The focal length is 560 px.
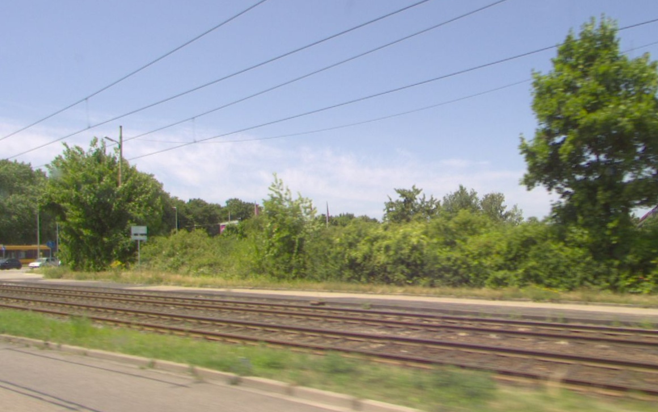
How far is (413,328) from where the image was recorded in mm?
12423

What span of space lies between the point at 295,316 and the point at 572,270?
10.4 m

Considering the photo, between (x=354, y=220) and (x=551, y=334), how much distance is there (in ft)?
57.4

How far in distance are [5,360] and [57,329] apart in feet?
9.98

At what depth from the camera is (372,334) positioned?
1178 centimetres

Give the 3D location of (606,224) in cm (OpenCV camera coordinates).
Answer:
(967, 58, 1845)

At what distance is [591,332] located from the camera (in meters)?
10.9

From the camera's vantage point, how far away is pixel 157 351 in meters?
8.87

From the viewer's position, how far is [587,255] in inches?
742

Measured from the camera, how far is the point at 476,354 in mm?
8910

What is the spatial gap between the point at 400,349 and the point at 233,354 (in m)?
3.09

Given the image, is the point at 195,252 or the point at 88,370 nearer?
the point at 88,370

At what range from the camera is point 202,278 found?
3426 cm

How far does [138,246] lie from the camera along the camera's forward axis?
44857 millimetres

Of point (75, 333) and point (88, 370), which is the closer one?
point (88, 370)

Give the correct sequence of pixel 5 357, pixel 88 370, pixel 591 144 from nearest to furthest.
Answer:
pixel 88 370 → pixel 5 357 → pixel 591 144

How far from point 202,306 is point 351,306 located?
496 centimetres

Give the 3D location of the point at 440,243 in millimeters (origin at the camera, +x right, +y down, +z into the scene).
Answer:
(4792, 1528, 23473)

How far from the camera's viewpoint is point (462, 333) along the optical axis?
1143cm

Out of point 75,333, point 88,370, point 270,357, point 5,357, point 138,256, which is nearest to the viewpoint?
point 270,357

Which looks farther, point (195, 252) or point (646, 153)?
point (195, 252)

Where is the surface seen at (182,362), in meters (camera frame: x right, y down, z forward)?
(-2.08, 2.16, 8.16)

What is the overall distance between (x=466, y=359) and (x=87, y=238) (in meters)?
43.9
